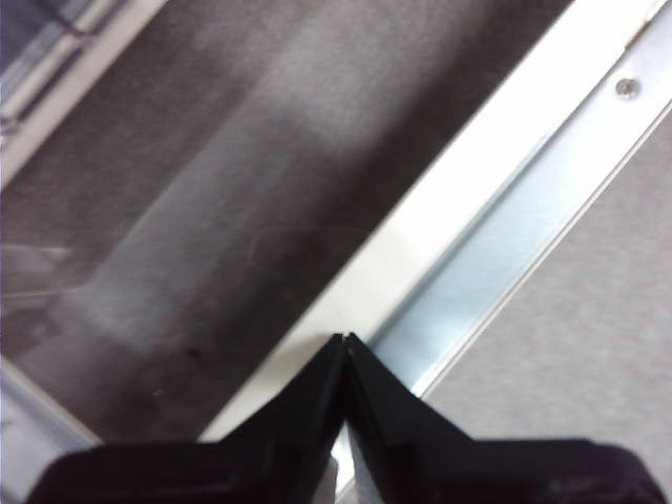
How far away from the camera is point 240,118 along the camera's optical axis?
17.6cm

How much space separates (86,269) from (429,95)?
0.468 ft

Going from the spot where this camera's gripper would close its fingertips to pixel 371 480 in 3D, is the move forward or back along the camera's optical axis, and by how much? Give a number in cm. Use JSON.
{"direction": "back", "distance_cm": 3.6}

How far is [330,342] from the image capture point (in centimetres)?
12.1

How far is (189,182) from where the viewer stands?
17.6 cm

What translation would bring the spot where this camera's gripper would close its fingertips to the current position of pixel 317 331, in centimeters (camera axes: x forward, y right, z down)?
(1.1, -0.8, -0.7)

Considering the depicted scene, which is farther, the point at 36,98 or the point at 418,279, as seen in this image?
the point at 36,98

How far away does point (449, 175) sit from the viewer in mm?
135

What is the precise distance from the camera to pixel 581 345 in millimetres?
189

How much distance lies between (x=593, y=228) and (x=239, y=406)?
147 millimetres

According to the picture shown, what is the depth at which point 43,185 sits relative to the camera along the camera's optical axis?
0.174 m

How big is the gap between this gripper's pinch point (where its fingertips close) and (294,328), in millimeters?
20

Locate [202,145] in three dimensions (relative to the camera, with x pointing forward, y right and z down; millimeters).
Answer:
(176, -52, -39)

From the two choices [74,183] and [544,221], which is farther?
[74,183]

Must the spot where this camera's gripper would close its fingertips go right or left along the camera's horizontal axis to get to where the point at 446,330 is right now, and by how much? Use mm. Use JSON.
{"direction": "right", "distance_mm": 28}

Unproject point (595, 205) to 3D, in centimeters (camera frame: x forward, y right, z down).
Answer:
(18.7, 9.8, -1.9)

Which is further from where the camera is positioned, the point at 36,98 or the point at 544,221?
the point at 36,98

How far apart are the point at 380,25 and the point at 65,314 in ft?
0.516

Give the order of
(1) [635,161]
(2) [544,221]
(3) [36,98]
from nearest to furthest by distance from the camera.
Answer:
(2) [544,221] → (3) [36,98] → (1) [635,161]

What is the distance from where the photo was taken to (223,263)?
0.178 meters

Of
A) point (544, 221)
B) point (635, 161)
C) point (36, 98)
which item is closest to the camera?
point (544, 221)

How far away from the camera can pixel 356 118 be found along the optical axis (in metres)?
0.177

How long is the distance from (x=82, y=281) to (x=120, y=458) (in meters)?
0.141

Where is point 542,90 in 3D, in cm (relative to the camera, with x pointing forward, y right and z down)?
(13.3, 5.5, -4.5)

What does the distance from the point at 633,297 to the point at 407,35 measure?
134mm

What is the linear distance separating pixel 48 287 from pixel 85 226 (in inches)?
1.03

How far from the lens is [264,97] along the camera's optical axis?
176mm
